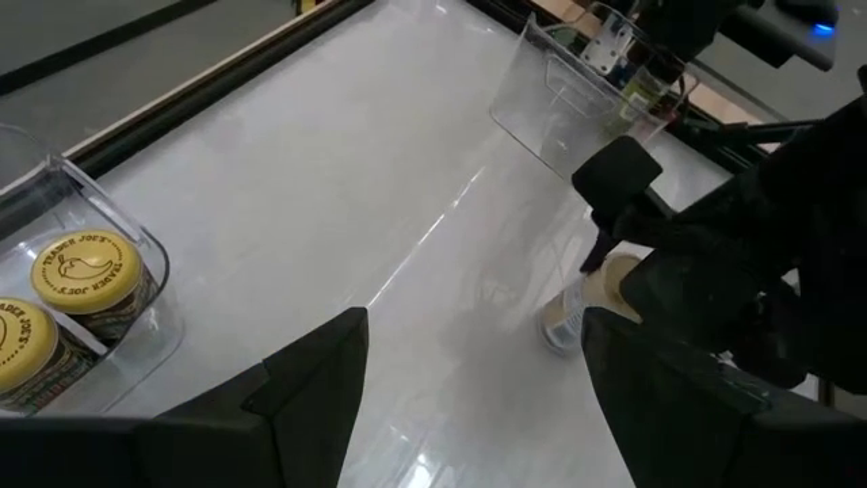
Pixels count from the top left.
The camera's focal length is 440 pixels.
* **lateral correction for the tan-lidded spice jar at (91, 279):** left by 8.0 inches
* **gripper advance to level with the tan-lidded spice jar at (91, 279):** 4.8 inches
